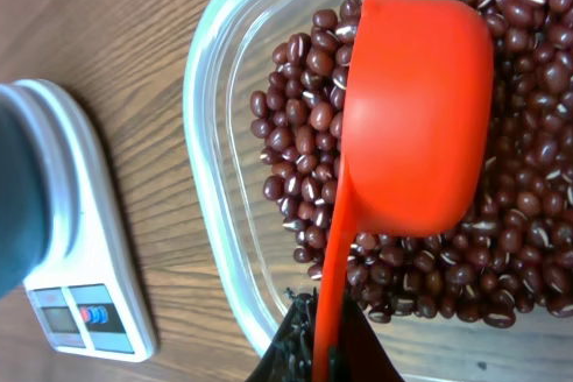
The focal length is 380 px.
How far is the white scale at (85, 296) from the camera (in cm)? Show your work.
Physical span ≈ 21.5 cm
Edge pixels: (24, 80), (103, 358)
Span in the image = √((103 − 24)² + (358 − 80)²) = 289 px
Depth = focal length × physical span ÷ span in the image = 380 × 21.5 ÷ 289 = 28.3 cm
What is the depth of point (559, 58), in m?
0.098
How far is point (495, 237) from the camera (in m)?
0.106
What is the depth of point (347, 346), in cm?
6.6
